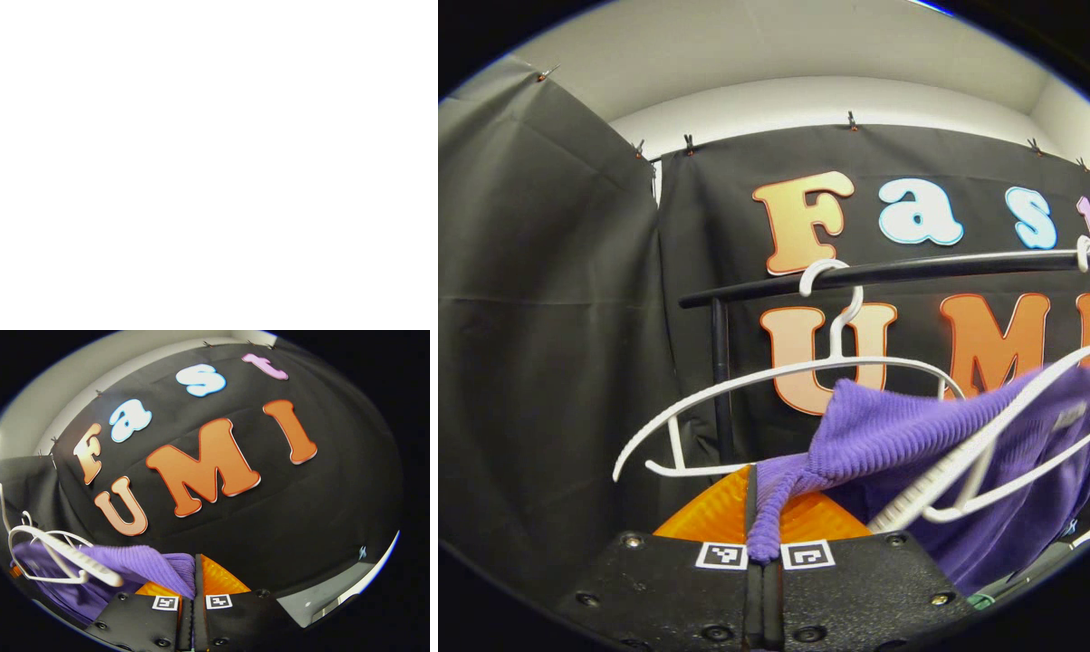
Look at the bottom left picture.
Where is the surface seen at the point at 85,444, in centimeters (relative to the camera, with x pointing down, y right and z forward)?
(-31.9, -71.1, 51.8)

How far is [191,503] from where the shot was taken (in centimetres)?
54.0

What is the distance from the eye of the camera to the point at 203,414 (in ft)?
1.52

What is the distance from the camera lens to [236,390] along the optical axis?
1.412 feet

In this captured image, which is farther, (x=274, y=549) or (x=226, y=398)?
(x=274, y=549)

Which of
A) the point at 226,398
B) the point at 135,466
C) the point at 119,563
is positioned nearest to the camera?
the point at 119,563

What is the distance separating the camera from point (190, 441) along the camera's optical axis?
0.49m

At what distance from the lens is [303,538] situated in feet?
1.82

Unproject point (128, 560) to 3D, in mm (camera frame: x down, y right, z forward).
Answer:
(59, -61, 79)

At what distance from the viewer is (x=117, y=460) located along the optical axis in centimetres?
52.8

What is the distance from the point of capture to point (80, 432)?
50.5 cm

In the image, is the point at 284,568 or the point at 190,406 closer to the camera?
the point at 190,406

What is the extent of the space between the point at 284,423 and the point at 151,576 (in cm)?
61.2

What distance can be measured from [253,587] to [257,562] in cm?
26.5

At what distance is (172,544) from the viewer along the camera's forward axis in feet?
1.94

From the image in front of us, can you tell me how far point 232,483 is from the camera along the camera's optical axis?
1.690 feet

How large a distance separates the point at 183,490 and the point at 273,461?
358 millimetres

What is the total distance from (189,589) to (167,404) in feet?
2.11

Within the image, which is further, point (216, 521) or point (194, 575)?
point (216, 521)

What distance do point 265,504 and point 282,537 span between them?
8.02 inches

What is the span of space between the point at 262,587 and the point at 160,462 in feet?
3.15

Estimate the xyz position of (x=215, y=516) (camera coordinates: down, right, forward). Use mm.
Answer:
(113, 4, 550)

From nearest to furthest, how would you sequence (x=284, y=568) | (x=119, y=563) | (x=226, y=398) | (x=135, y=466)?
(x=119, y=563) → (x=226, y=398) → (x=135, y=466) → (x=284, y=568)
